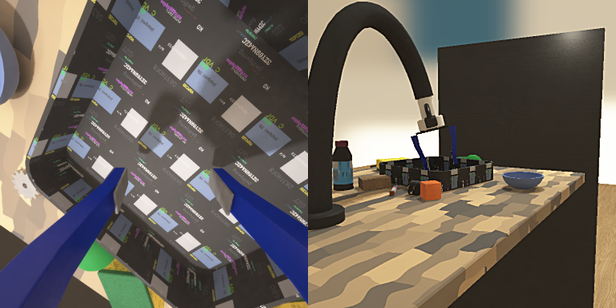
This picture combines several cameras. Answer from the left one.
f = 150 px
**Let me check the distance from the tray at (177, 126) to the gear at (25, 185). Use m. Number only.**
0.242

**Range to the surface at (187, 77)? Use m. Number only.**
0.126

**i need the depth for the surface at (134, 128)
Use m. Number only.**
0.152

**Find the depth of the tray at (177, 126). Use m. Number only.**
0.140

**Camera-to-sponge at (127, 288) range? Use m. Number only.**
0.186

